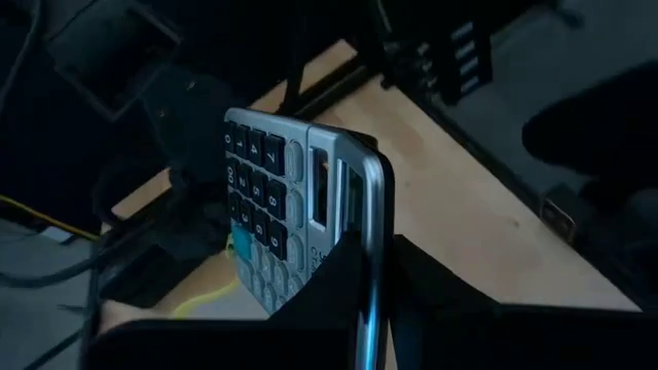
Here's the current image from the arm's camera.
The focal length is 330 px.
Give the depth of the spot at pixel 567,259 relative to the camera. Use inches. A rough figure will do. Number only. 14
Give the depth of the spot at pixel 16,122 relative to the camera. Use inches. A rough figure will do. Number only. 43
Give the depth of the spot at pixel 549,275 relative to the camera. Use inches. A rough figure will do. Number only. 14
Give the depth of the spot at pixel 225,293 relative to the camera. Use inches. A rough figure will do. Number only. 22
